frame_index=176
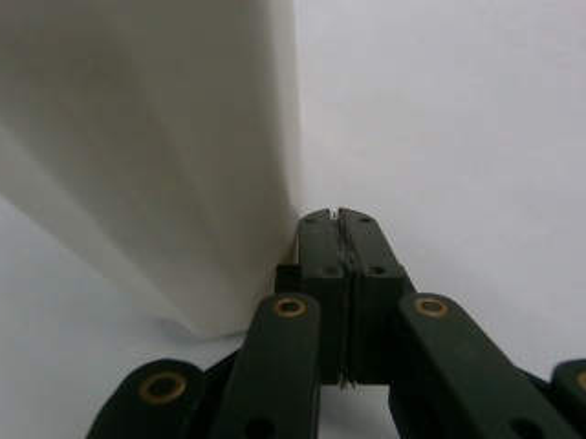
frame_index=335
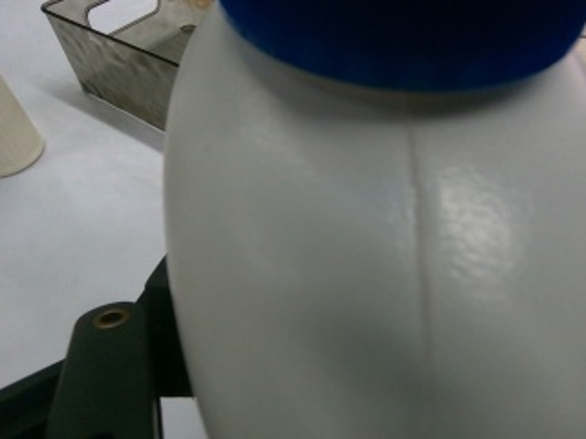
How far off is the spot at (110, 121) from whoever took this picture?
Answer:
The image puts the spot at (110, 121) at a depth of 0.351 metres.
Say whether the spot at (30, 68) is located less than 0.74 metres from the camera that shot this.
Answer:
Yes.
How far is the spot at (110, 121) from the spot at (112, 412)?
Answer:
The actual distance between the spot at (110, 121) and the spot at (112, 412) is close to 0.343 metres.
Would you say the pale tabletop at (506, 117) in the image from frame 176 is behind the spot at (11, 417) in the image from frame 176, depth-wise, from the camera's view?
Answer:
Yes.
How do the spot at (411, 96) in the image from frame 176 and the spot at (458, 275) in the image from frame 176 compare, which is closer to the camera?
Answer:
When the spot at (411, 96) in the image from frame 176 and the spot at (458, 275) in the image from frame 176 are compared by distance to the camera, the closer is the spot at (458, 275) in the image from frame 176.
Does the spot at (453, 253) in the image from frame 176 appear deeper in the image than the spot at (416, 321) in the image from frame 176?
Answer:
Yes.
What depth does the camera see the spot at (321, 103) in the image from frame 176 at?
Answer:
From where the picture was taken, the spot at (321, 103) in the image from frame 176 is about 0.144 metres away.
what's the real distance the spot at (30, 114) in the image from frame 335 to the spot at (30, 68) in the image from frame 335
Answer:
The segment joining the spot at (30, 114) in the image from frame 335 and the spot at (30, 68) in the image from frame 335 has a length of 0.079 metres.
